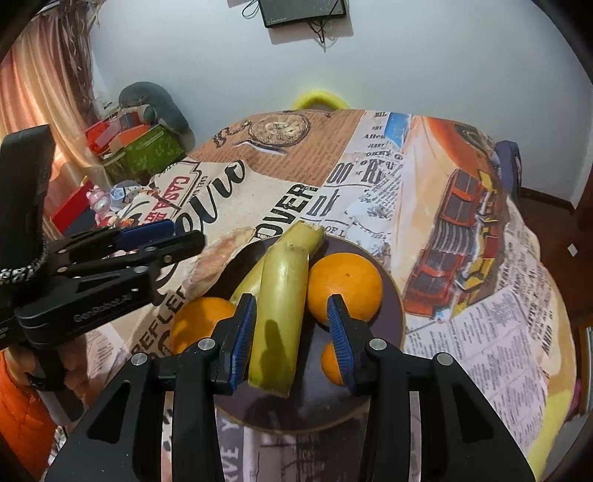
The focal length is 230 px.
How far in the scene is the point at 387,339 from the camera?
0.519 feet

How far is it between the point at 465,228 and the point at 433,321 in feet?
0.45

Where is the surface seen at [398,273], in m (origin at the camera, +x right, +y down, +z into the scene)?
(0.107, 0.028, 0.207)

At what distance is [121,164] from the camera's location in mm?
1102

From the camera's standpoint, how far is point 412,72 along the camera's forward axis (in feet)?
2.48

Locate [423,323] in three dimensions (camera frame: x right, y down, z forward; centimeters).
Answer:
(11.7, 6.8, 16.8)

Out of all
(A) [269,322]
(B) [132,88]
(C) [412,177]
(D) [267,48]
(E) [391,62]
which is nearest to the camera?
(A) [269,322]

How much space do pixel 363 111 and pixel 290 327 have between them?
1.657ft

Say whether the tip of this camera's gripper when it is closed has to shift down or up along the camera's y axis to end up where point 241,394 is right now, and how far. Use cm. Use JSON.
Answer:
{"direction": "down", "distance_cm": 8.3}

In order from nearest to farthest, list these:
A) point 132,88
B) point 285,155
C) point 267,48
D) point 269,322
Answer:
point 269,322, point 285,155, point 267,48, point 132,88

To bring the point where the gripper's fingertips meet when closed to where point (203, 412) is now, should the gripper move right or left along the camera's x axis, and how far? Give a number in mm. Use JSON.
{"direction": "left", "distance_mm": 24}

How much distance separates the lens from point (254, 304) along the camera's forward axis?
11.0cm

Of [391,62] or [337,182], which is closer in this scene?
[337,182]

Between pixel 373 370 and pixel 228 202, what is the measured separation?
1.050 ft

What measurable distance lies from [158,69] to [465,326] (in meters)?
1.81

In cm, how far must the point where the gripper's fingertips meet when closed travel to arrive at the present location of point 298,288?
3.2

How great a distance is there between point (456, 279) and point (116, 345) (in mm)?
390

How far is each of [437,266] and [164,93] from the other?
1.61 meters

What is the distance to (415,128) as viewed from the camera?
13.84 inches

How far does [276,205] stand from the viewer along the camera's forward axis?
0.32 metres

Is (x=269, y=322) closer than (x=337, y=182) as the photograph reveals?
Yes

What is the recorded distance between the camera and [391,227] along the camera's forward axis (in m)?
0.25

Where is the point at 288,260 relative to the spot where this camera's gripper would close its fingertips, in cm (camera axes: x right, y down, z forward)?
(-0.2, -2.6, 3.6)

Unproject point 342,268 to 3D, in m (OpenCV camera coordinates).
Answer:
(0.040, 0.018, 0.170)

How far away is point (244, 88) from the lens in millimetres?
1063

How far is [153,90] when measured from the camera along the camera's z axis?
1.00 m
